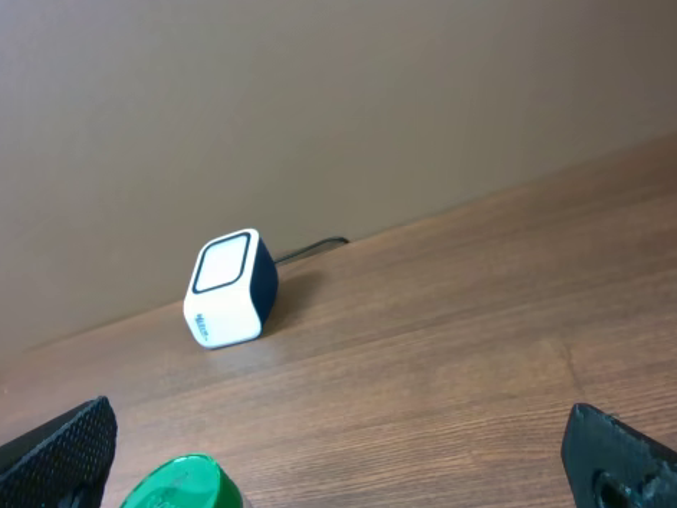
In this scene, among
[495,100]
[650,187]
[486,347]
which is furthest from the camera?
[495,100]

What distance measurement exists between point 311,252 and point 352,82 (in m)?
0.234

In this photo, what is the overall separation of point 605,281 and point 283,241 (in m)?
0.408

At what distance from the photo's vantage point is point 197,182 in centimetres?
62.2

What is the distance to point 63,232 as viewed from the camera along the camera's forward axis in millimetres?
678

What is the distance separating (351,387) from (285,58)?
1.235ft

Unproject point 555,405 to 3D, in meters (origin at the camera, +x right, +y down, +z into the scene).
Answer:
(0.138, 0.096, 0.295)

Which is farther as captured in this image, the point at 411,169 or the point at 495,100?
the point at 411,169

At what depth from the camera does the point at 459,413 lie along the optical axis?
0.319 metres

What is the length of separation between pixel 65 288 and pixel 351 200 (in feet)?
1.559

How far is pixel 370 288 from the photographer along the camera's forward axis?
515 mm

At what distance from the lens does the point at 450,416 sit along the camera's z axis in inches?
12.61

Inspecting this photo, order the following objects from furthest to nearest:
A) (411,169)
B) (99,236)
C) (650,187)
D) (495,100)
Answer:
(99,236), (411,169), (495,100), (650,187)

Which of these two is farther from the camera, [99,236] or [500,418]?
[99,236]

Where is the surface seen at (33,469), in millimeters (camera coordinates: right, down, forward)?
(-46, 33, 70)

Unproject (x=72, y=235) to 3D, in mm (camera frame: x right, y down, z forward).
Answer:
(-389, -27, 679)

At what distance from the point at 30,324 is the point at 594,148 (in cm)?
88.2

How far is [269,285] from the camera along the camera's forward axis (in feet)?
1.829

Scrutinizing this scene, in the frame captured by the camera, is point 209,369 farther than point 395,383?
Yes

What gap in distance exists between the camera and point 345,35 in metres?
0.521

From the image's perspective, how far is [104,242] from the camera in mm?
680

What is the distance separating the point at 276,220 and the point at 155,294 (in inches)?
9.31

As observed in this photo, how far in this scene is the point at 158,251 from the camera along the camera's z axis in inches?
26.75
